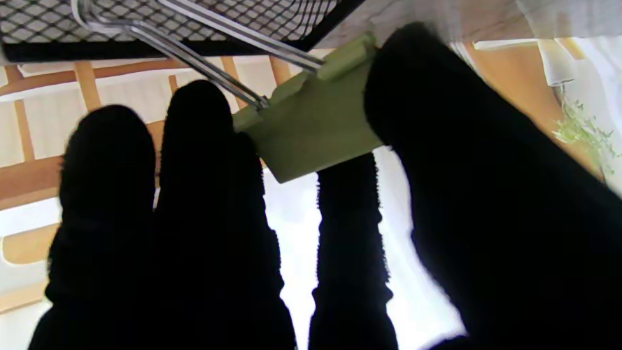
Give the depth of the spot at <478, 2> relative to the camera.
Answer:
I'd say 41 centimetres.
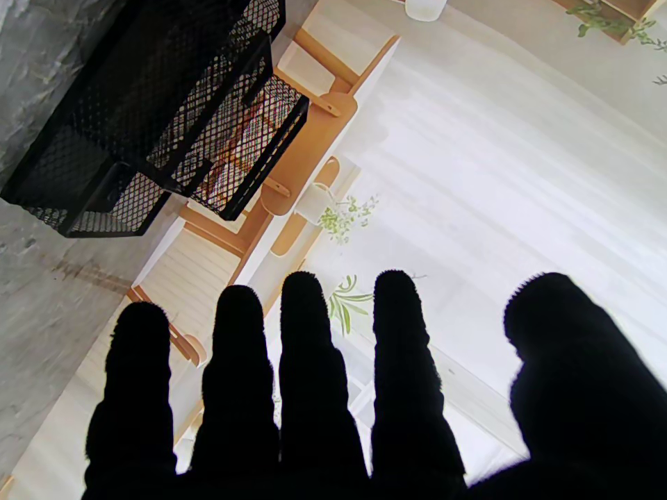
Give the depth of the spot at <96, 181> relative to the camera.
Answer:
I'd say 20 centimetres.
